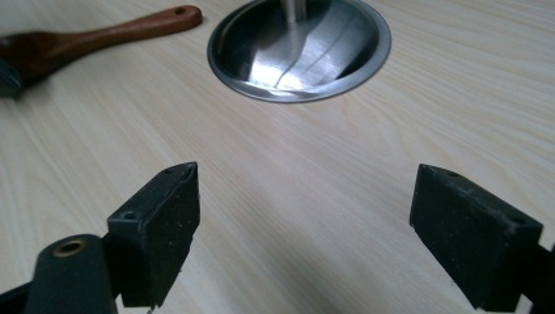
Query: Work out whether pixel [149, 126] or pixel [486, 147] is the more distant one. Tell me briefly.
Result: Farther: pixel [149, 126]
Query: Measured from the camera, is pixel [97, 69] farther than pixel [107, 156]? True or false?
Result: True.
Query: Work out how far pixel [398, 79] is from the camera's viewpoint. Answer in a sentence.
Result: It's roughly 199mm from the lens.
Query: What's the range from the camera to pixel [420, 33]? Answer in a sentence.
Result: That's 225mm.
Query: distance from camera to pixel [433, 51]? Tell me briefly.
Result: Roughly 211mm.
